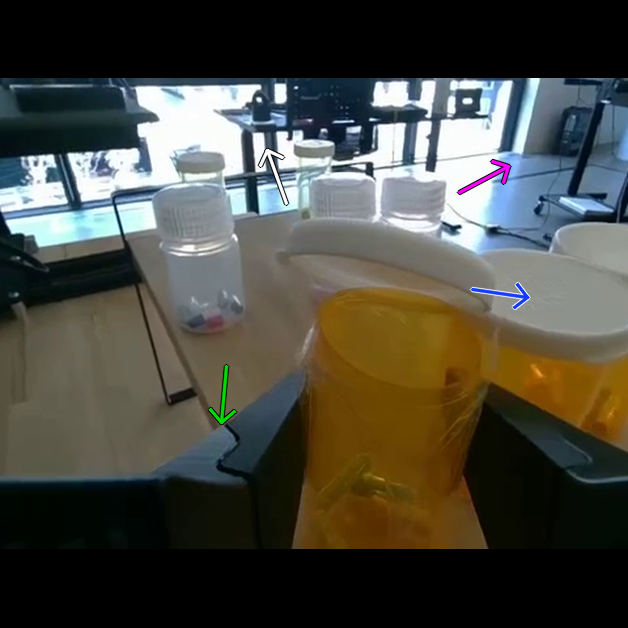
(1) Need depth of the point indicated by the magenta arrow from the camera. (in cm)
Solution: 447.7cm
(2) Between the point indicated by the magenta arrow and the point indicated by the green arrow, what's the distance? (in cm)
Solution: 510.7cm
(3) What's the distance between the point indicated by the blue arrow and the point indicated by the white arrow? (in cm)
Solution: 377.3cm
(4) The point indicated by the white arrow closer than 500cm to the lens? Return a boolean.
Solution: true
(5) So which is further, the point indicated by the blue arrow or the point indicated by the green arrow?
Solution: the point indicated by the green arrow
